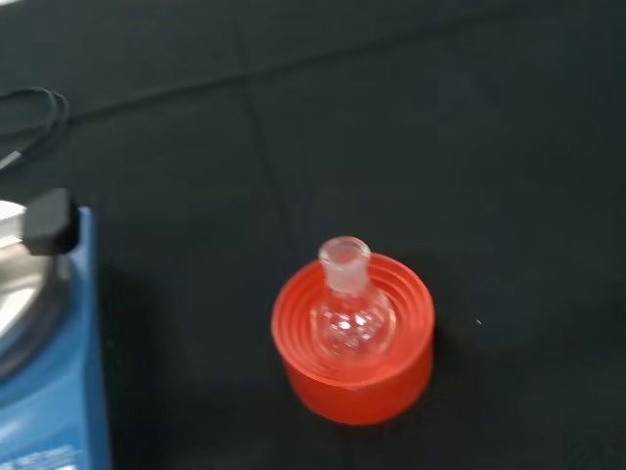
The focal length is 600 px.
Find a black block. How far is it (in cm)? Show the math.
Position in the image: (50, 219)
Endpoints: (22, 222), (78, 222)
Apparent span = 78 - 22 = 56 px
Actual span: about 3.2 cm
Depth = focal length * actual span / apparent span = 600 * 3.2 / 56 = 34.3 cm
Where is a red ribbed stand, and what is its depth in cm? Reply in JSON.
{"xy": [358, 399], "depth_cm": 33.6}
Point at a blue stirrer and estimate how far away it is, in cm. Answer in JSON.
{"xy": [60, 391], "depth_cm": 33.6}
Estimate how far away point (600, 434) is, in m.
0.338
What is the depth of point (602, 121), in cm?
50.6
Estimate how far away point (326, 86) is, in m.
0.596
